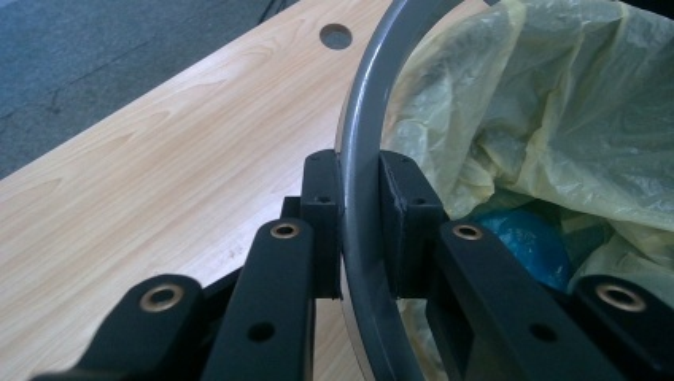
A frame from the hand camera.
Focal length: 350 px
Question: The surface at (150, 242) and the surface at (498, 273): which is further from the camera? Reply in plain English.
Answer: That would be the surface at (150, 242).

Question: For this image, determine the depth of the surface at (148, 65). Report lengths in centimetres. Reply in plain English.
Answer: Roughly 114.7 cm.

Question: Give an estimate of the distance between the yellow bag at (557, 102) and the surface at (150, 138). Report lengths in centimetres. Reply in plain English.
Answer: 42.3 cm or so.

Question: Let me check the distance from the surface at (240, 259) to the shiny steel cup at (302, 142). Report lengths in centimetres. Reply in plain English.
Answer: I can't tell, because I don't see any shiny steel cup.

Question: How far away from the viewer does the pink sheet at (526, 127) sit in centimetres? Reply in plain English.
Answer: The camera can't see the pink sheet from here.

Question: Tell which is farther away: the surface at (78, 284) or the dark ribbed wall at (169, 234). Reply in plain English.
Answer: I don't see any dark ribbed wall in this image.

